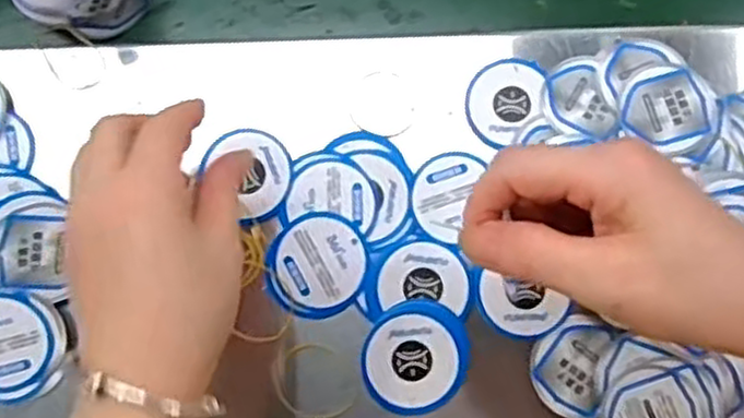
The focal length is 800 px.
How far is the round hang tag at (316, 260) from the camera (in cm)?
40.4
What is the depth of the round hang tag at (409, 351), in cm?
39.2
